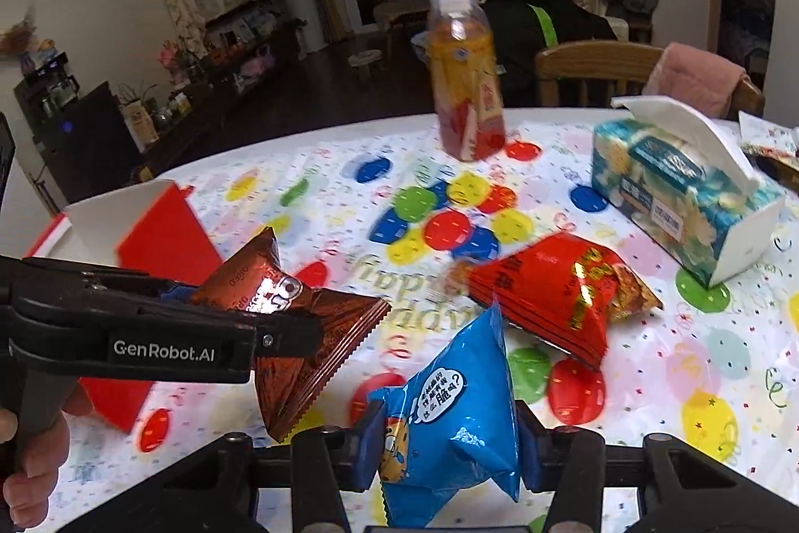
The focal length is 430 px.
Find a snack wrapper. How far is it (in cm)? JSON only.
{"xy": [566, 284], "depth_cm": 23.7}
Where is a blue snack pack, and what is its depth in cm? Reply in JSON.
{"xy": [450, 419], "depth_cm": 11.3}
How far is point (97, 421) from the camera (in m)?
0.28
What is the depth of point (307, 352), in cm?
16.9
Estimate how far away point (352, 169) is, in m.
0.47
